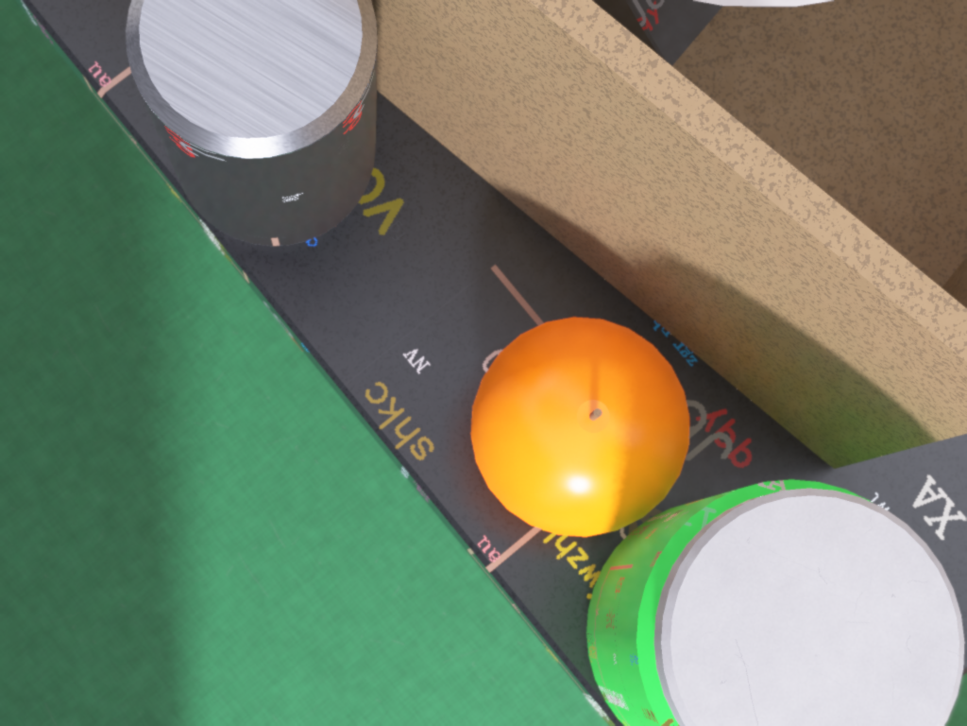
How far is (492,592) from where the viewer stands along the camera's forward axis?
1.341 m

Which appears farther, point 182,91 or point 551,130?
point 551,130

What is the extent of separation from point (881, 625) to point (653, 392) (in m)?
0.107

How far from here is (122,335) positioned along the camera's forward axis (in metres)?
1.348

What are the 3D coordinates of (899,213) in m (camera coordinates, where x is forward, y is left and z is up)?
(0.576, -0.140, 0.051)

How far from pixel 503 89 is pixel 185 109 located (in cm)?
8.9

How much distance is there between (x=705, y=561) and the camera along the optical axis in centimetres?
43.0

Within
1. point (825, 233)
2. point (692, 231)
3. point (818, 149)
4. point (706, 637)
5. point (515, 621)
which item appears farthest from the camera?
point (515, 621)

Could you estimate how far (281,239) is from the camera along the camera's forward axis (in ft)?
1.801

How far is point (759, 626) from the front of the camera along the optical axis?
0.428m

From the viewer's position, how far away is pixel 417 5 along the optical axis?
18.29 inches

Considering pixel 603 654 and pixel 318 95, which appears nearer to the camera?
pixel 318 95

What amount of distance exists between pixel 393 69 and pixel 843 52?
0.520ft

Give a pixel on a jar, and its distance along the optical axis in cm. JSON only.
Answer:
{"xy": [776, 615], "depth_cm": 42.9}

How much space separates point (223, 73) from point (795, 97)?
0.220m

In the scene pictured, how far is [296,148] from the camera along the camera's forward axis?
0.447m

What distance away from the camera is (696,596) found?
1.406ft

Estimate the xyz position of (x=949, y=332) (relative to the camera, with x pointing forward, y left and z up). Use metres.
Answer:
(0.399, -0.109, 0.007)
